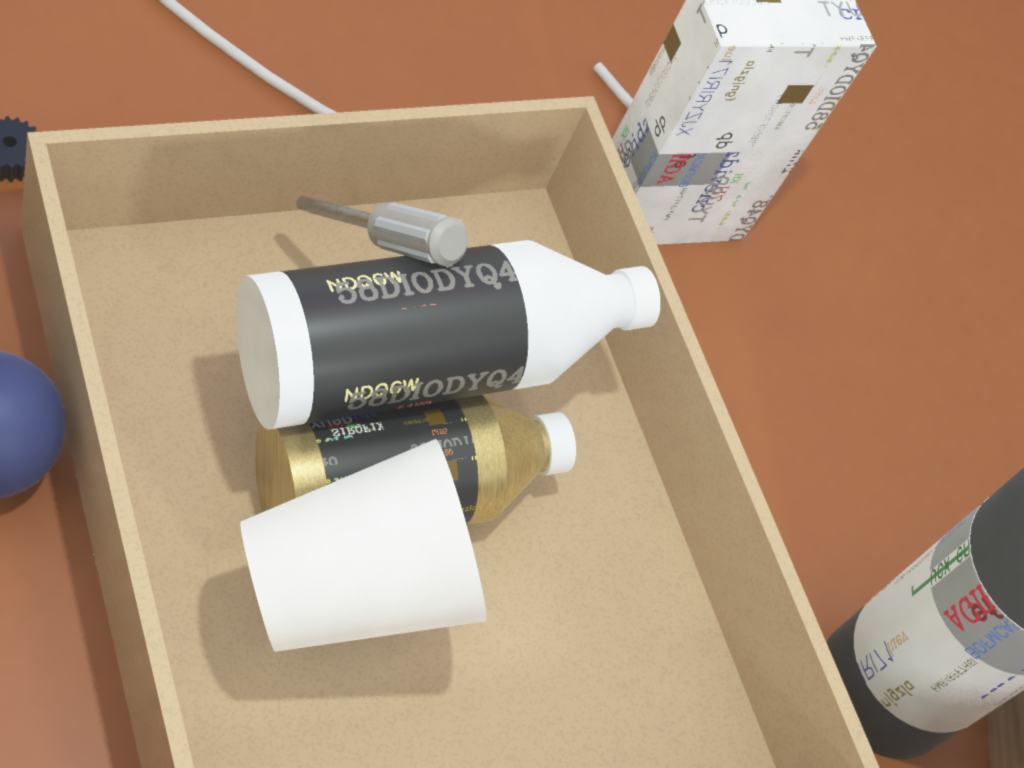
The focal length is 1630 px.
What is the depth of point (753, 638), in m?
0.793
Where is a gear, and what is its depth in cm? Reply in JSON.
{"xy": [13, 148], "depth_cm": 83.5}
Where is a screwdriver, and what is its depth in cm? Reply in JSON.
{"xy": [401, 229], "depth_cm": 74.0}
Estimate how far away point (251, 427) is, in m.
0.802
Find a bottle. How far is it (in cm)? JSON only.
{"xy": [425, 329], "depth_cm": 72.1}
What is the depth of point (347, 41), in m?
0.957
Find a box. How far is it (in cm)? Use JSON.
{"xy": [734, 109], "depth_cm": 84.5}
